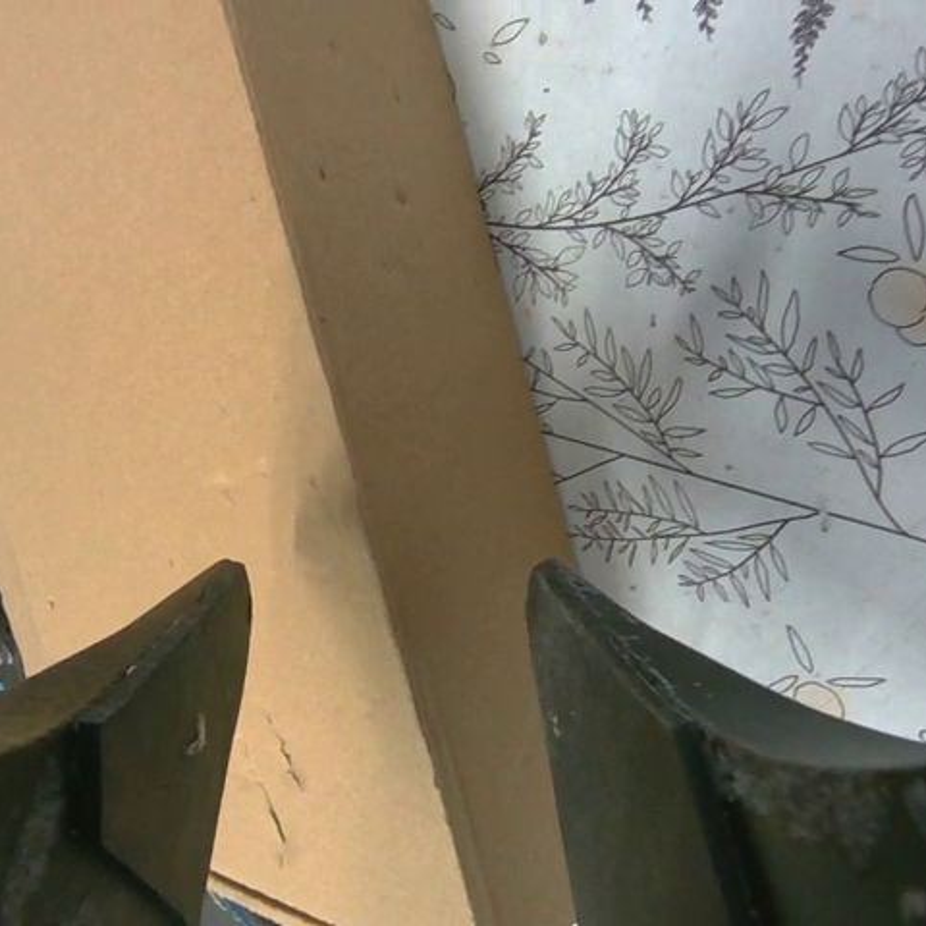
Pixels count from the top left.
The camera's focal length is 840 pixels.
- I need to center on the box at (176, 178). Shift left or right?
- Should be left.
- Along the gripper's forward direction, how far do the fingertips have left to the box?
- 0.061 meters in the pointing direction.
